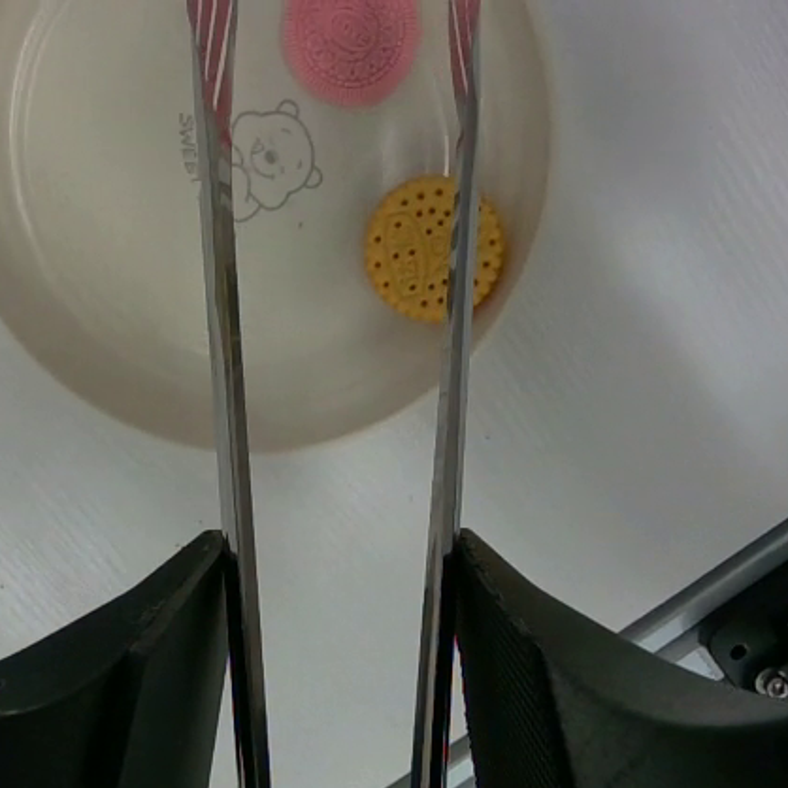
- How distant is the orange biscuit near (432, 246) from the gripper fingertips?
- Estimated at 13.4 cm.
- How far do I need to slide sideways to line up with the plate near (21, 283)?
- 10.8 cm left, approximately.
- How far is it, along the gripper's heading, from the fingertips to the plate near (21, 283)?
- Estimated 12.2 cm.
